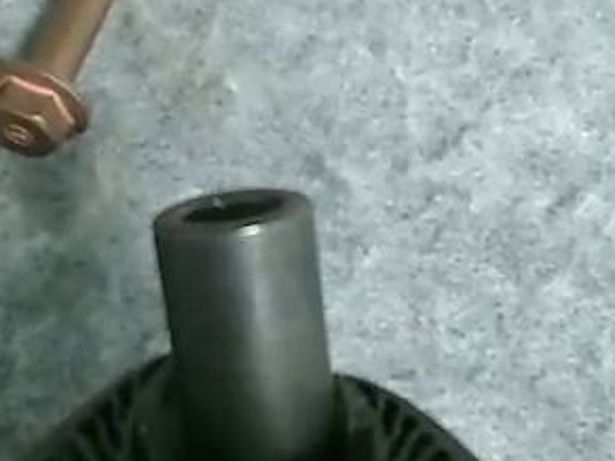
Estimate depth: the surface at 449,369. A rough figure will do.
The range from the camera to the surface at 449,369 is 7in.

If I'm looking through this camera, how far away is the surface at 53,79? A rough figure will do.
The distance from the camera to the surface at 53,79 comes out to 7in.

How far would I have to move to get from the surface at 358,180 to the surface at 81,157 in a straight line? A rough figure will do.
Going straight from the surface at 358,180 to the surface at 81,157 covers 2in.

Give the 3D distance separating the surface at 53,79 and the surface at 449,369. A rough figure will do.
The real-world distance between the surface at 53,79 and the surface at 449,369 is approximately 4in.

What distance is the surface at 398,275 from the camera at? A rough figure will do.
The distance from the camera to the surface at 398,275 is 7in.

